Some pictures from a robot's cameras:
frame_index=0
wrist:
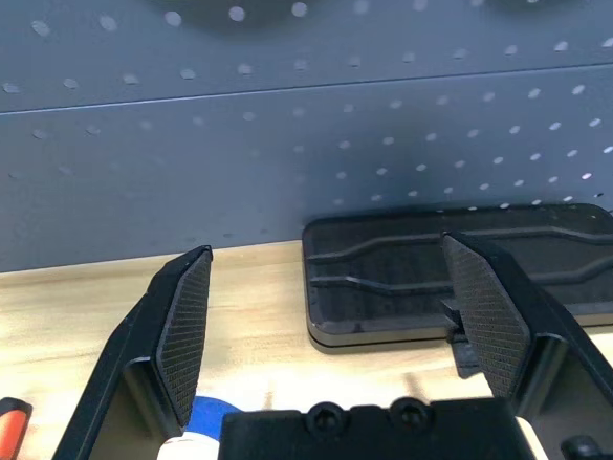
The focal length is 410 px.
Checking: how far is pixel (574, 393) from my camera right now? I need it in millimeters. 74 mm or so.
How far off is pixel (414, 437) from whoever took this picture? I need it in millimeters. Looks like 60 mm.
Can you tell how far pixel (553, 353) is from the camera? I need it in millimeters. About 78 mm.
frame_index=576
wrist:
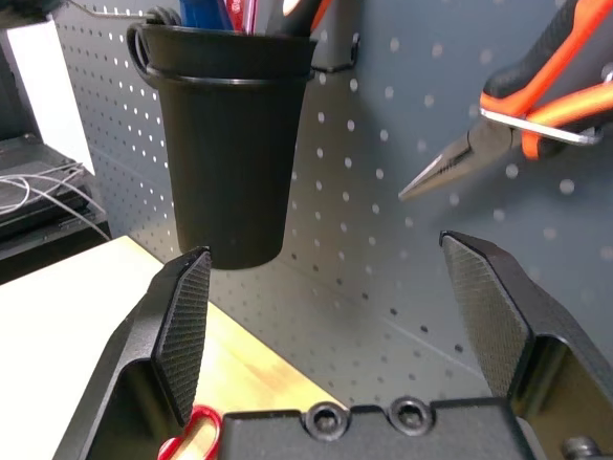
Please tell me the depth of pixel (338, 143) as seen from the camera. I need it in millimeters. Looks like 281 mm.
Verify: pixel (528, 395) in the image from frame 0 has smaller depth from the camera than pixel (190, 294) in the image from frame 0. Yes.
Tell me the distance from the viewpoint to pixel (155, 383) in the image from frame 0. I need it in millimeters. Around 87 mm.
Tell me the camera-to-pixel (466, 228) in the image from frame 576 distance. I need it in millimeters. Estimated at 228 mm.
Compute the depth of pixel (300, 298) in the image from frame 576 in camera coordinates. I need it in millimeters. 358 mm, roughly.
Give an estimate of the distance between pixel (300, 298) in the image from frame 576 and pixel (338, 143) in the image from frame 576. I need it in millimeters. Best guess: 143 mm.
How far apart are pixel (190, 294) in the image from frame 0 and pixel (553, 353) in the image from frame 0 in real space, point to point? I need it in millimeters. 85 mm or so.
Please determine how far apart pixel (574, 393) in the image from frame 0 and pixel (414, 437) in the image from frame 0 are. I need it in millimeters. About 35 mm, straight-line.
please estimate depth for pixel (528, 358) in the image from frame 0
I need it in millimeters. It's about 81 mm away.
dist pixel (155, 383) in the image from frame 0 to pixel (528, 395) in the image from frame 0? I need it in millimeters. Just about 78 mm.
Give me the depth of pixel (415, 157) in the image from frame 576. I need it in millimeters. Close to 241 mm.
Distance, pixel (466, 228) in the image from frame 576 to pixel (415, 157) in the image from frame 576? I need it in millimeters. I get 50 mm.
